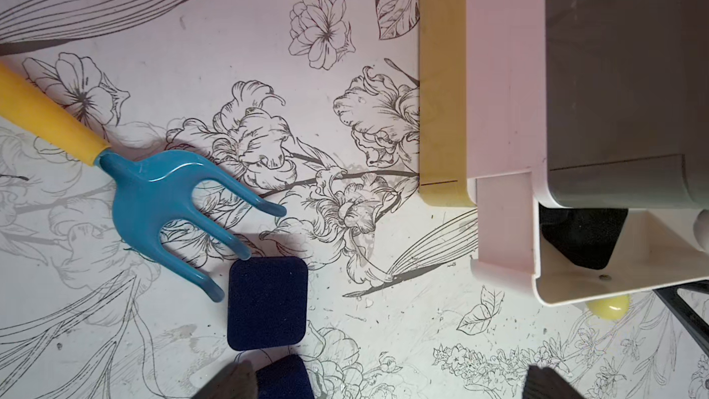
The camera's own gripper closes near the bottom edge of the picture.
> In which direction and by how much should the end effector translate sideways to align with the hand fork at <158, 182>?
About 6.2 inches to the left, I think.
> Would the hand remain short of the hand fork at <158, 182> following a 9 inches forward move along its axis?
Nope.
